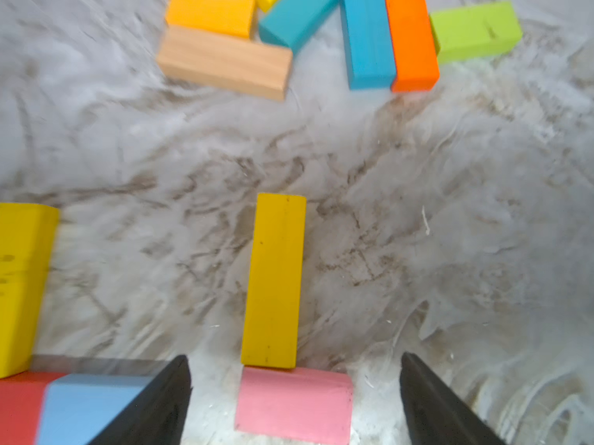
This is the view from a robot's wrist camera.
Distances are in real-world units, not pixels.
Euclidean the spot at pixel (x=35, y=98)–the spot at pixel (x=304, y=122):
19.2 cm
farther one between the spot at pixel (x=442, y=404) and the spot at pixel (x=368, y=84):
the spot at pixel (x=368, y=84)
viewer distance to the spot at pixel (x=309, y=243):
16.8 cm
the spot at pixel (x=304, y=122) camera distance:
18.3 cm
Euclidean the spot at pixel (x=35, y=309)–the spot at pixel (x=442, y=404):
21.0 cm
